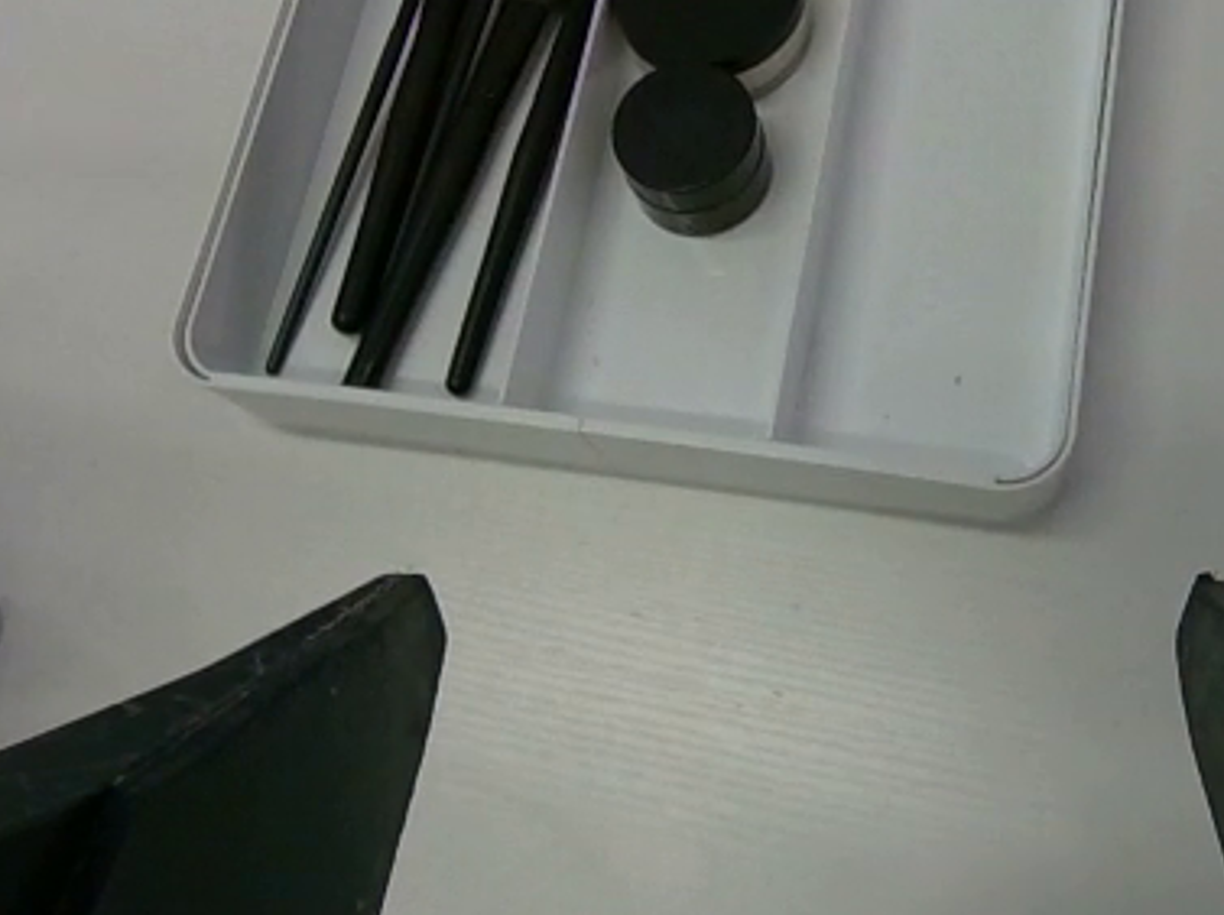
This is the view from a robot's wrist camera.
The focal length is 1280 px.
[request] For reaching the small round black compact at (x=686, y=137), does the white tray at (x=871, y=348) go up or down in the picture?
[reply] Up
[request] Which way must the white tray at (x=871, y=348) move to reach the small round black compact, left or right?
[reply] Left
[request] Is the small round black compact thinner than 3.2 inches in width?
[reply] Yes
